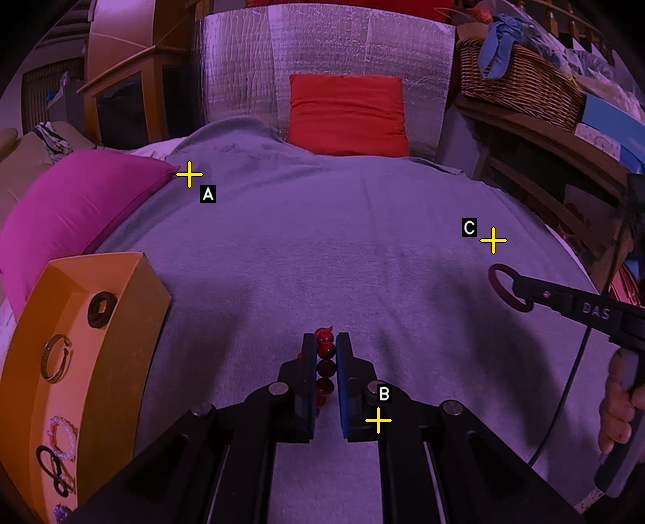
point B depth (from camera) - 0.07 meters
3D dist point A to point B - 0.51 meters
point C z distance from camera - 0.32 meters
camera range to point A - 0.41 meters
